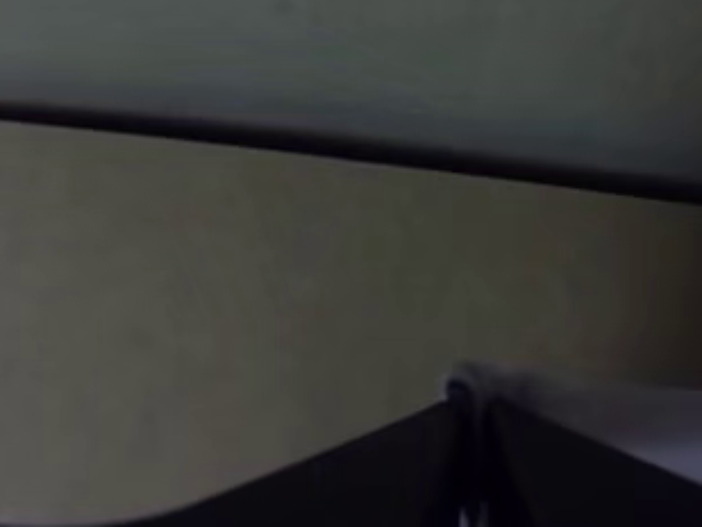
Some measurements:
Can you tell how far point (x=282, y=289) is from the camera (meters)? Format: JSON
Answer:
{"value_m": 0.272}
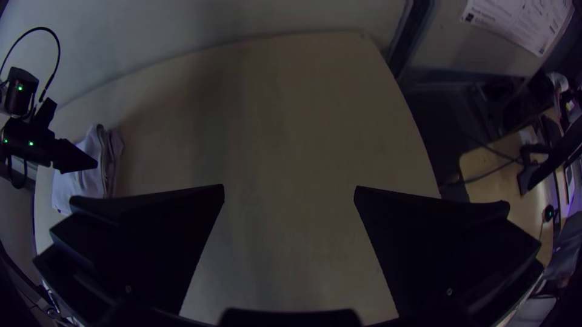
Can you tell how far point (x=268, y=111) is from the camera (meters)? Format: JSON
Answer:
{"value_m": 0.359}
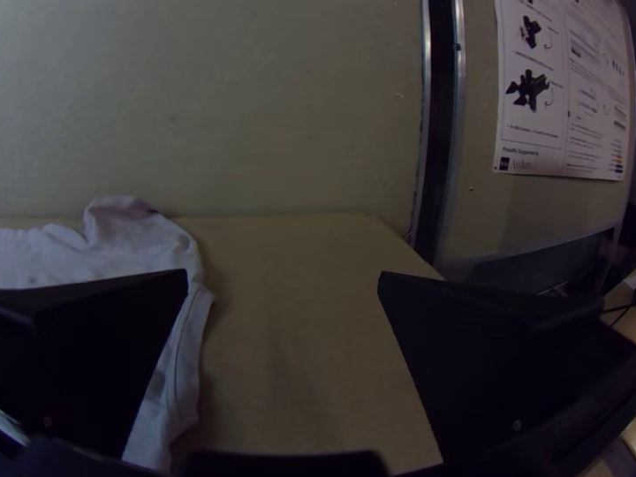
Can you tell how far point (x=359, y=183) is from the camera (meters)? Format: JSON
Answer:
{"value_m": 0.592}
